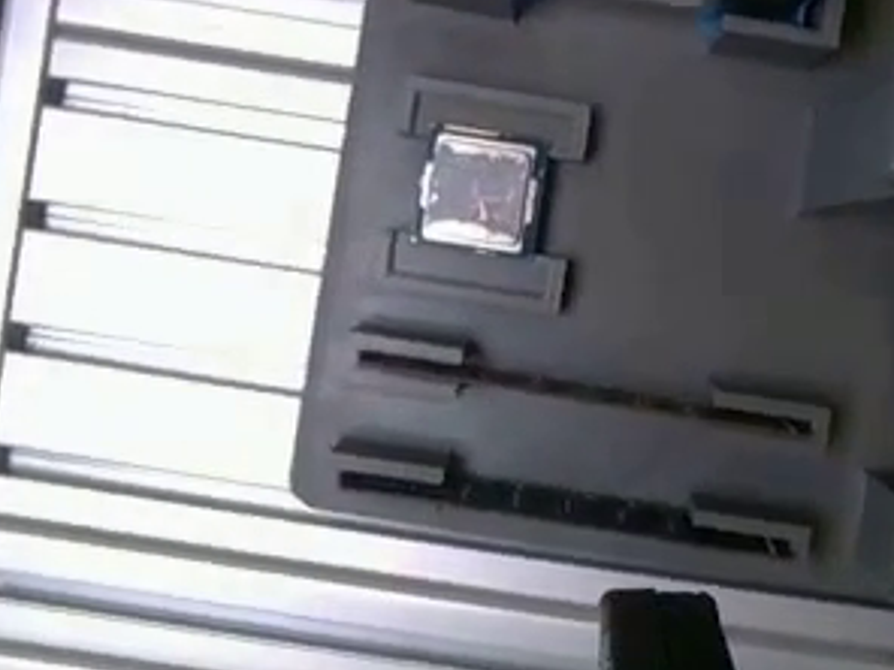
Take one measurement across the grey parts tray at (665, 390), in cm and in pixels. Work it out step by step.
True span ≈ 16.9 cm
Edge pixels: (611, 566), (700, 30)
Span in the image = √((700 - 611)² + (566 - 30)²) = 543 px
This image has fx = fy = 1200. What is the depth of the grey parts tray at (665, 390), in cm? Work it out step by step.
Depth = focal length × true span / span in the image = 1200 × 16.9 / 543 = 37.3 cm
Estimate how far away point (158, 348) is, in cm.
37.7
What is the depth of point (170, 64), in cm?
37.5
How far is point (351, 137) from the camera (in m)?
0.368
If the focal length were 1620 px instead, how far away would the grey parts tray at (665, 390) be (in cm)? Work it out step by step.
Depth = focal length × true span / span in the image = 1620 × 16.9 / 543 = 50.4 cm
